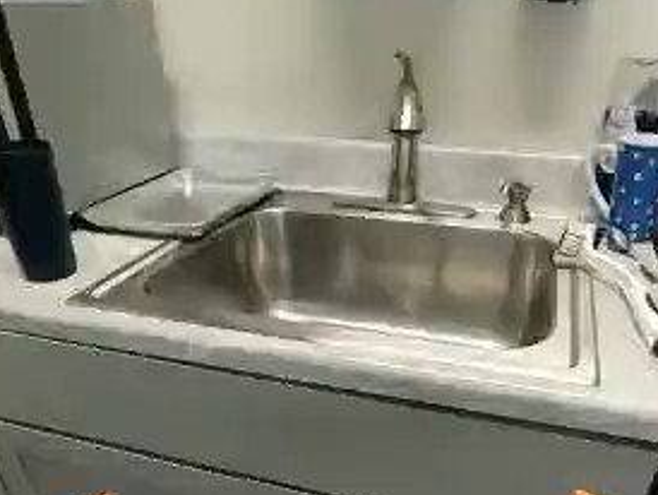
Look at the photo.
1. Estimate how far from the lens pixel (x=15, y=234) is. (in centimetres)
78.7 centimetres
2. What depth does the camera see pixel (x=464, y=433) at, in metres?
0.574 metres
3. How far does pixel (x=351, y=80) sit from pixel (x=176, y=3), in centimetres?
36.9 centimetres
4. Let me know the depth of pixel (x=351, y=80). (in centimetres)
115.9 centimetres
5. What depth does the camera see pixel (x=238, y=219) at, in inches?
41.7 inches
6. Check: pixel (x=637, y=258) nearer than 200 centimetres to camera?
yes
